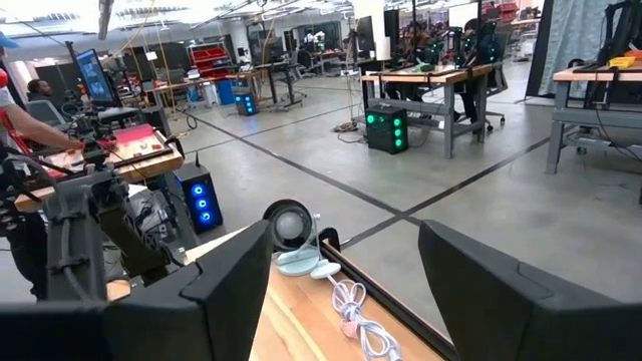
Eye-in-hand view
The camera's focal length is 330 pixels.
the spot at pixel (190, 119) vs the spot at pixel (244, 157), which is further away
=> spot at pixel (190, 119)
What's the range from the camera to the spot at pixel (485, 163)? Report lengths in m. Digits only.
=> 3.17
Give me the depth of the spot at pixel (478, 231). Report lengths in m. Digits only.
=> 2.21
Let me know the depth of the spot at pixel (448, 145). Report lengths in m. Digits only.
=> 3.41
Is the spot at pixel (252, 305) farther from the camera than the spot at pixel (137, 161), or is it the other way around?
=> spot at pixel (137, 161)
Distance from the spot at pixel (485, 163) to the spot at pixel (137, 161)? Report lengths in m. Digits only.
=> 2.96
The spot at pixel (190, 119) is how far from the spot at pixel (478, 231)? Report lengths in m. Digits only.
=> 5.75
